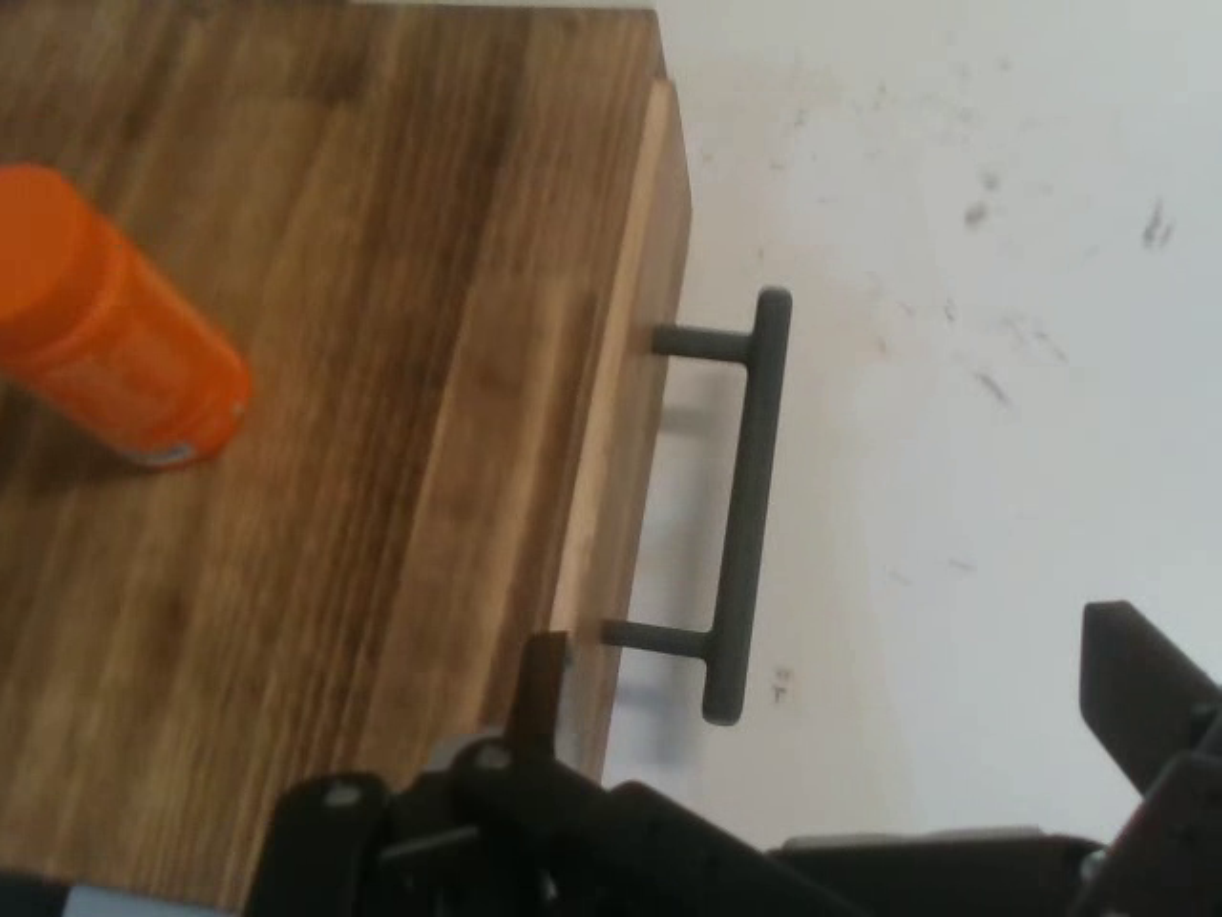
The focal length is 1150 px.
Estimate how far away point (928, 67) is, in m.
0.596
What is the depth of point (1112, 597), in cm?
48.4
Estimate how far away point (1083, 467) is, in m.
0.507
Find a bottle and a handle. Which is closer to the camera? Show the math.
Bottle: at (117, 316), depth ≈ 33.7 cm
Handle: at (743, 505), depth ≈ 44.7 cm
Compare the depths: 33.7 < 44.7
Closer to the camera: bottle
